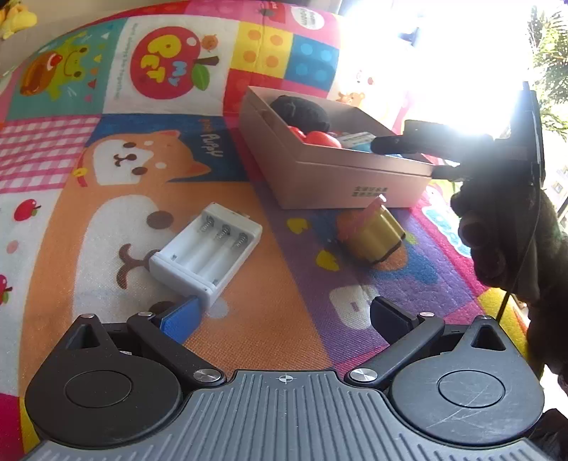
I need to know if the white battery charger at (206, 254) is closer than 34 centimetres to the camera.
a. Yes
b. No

a

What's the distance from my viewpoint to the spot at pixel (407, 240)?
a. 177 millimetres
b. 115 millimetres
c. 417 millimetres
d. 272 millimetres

d

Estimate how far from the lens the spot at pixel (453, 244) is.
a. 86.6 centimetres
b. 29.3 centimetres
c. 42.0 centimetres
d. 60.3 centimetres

b

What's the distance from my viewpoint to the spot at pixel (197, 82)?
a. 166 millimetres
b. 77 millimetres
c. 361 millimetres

c

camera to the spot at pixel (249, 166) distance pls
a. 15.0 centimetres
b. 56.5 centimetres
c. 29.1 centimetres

c

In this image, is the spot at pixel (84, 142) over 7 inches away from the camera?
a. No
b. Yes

b

